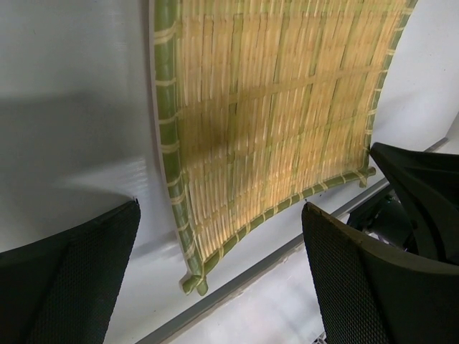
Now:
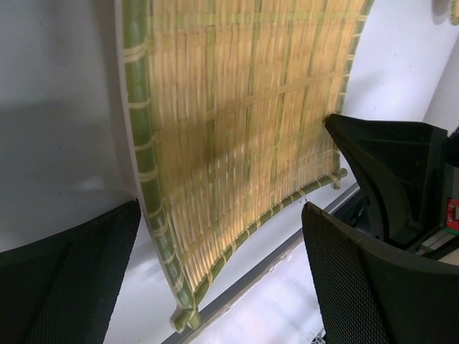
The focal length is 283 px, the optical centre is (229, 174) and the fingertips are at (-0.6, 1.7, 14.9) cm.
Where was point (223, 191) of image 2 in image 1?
[242, 173]
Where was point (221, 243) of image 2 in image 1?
[236, 222]
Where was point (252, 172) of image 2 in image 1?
[272, 158]
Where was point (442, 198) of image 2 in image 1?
out of view
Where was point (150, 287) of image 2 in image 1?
[170, 267]
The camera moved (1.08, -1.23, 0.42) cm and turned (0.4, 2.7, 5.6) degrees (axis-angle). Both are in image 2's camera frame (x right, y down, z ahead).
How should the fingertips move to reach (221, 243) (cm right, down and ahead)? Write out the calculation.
Same point in image 1: (236, 222)
Lens distortion: small
Without the rotation = (236, 222) rotated by (-0.4, -2.7, -5.6) degrees = (227, 224)
Disparity in y = 224 - 243 = -19 px
Pixels from centre = 224 - 174 = 50 px
Depth = (focal length × move down - pixels from centre × move ahead) / disparity = (283 × (-1.23) - 50 × 0.42) / (-19) = (-348.09 - 21) / (-19) = -369.09 / (-19) = 19.4 cm
Right of the camera = (x - centre x) × depth / focal length = (221 - 229) × 19.4 / 283 = -0.5 cm
Down from the camera = (y - centre y) × depth / focal length = (243 - 174) × 19.4 / 283 = 4.7 cm
Offset = (right, down, depth) - fingertips = (-0.5, 4.7, 19.4) - (-0.6, 1.7, 14.9) = (0.1, 3.0, 4.5) cm
Between the fingers? no
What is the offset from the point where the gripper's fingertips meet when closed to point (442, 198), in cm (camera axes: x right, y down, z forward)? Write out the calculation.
Same point in image 1: out of view, so can't triangulate
Depth ≈ 16.5 cm
Right of the camera ≈ 12.6 cm
Down from the camera ≈ 1.4 cm
Offset = (right, down, depth) - fingertips = (12.6, 1.4, 16.5) - (-0.6, 1.7, 14.9) = (13.2, -0.3, 1.6) cm
Between the fingers? no
